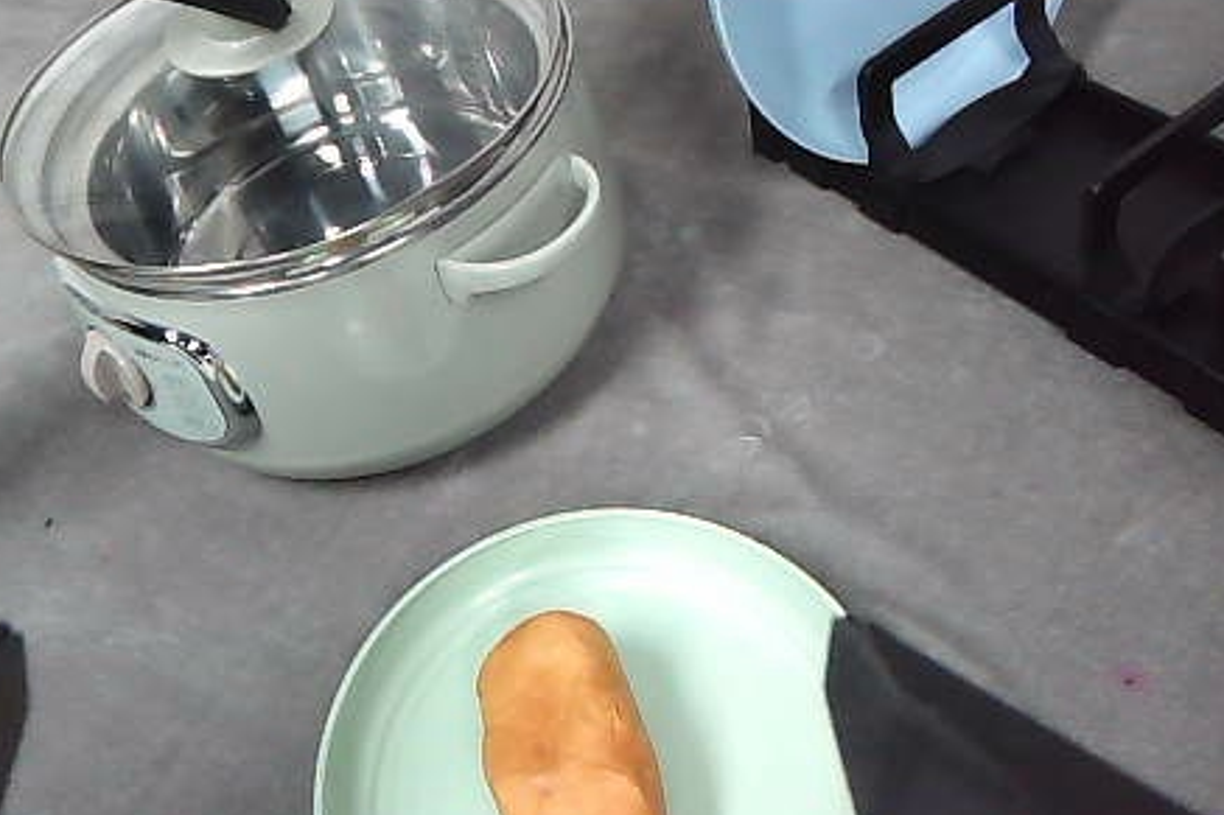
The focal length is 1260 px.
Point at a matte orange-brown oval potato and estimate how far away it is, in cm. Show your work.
Pixel: (567, 751)
Edge pixels: (490, 787), (645, 731)
Size in pixels = sqrt((645 - 490)^2 + (787 - 731)^2) = 165 px
Actual size ≈ 5.3 cm
Depth = focal length * actual size / size in pixels = 1260 * 5.3 / 165 = 40.5 cm
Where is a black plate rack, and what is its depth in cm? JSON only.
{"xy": [1146, 233], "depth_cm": 52.4}
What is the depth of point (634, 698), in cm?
42.5
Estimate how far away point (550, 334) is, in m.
0.520
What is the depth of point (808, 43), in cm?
57.4
